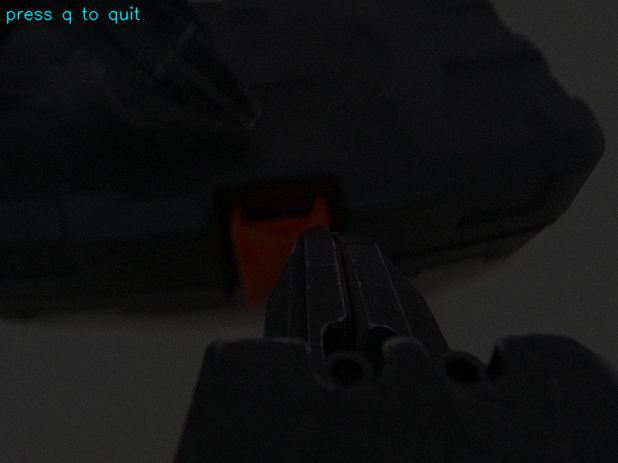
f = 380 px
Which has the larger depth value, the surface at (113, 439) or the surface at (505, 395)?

The surface at (113, 439).

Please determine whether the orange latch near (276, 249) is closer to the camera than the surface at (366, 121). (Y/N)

Y.

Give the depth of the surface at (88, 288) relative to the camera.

About 5 in.

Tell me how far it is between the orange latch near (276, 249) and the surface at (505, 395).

About 3 in.

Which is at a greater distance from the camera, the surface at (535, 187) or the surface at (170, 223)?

The surface at (535, 187).

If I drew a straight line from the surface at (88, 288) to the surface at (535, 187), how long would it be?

About 6 in.

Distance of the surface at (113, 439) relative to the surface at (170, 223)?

About 3 in.

